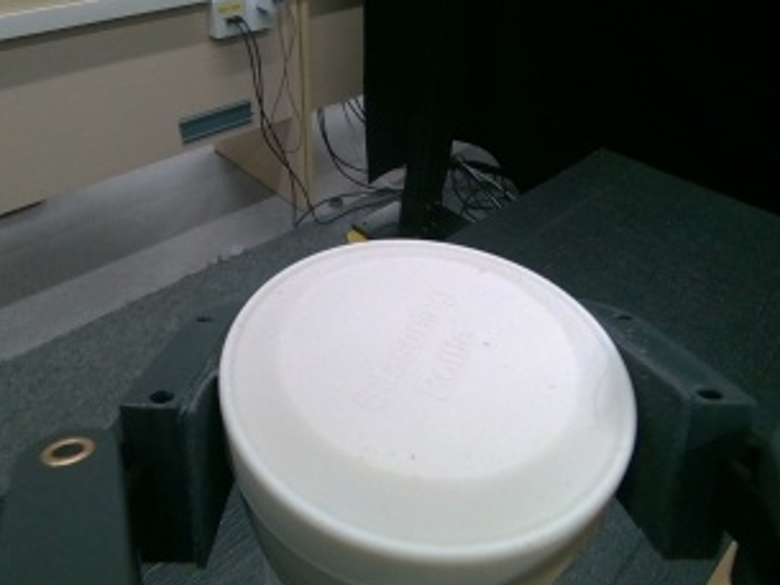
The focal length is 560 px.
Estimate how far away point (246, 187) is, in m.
2.044
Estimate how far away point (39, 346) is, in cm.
147.2
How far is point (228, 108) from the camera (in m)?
1.476
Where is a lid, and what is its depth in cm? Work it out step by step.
Position in the image: (428, 384)
Endpoints: (221, 395), (630, 395)
Apparent size = 630 - 221 = 409 px
Real size: about 5.5 cm
Distance from the camera = focal length * real size / apparent size = 560 * 5.5 / 409 = 7.5 cm
